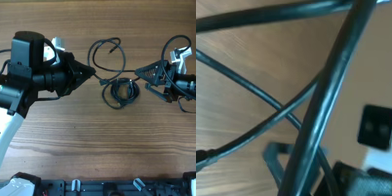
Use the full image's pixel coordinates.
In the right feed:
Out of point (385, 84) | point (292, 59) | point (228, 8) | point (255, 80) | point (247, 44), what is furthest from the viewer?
point (385, 84)

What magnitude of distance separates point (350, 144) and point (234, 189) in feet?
1.40

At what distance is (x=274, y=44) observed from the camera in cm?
60.7

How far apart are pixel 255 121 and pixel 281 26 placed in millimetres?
188

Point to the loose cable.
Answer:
[330,88]

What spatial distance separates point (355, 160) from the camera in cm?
91.6

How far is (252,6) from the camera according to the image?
1.720 feet

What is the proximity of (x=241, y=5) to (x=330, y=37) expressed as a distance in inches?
14.30

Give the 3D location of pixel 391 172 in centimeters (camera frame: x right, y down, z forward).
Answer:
(8.5, 6.5, 27.5)

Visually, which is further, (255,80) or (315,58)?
(315,58)

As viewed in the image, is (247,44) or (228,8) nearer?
(228,8)

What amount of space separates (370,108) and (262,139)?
38.6 centimetres

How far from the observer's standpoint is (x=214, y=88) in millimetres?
493

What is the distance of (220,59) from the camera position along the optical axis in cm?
48.9

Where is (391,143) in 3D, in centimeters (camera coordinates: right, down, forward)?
(8.6, 4.1, 28.2)

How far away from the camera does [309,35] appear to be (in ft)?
2.37

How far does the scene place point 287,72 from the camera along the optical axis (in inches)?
26.59

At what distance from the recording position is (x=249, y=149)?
62.3 centimetres
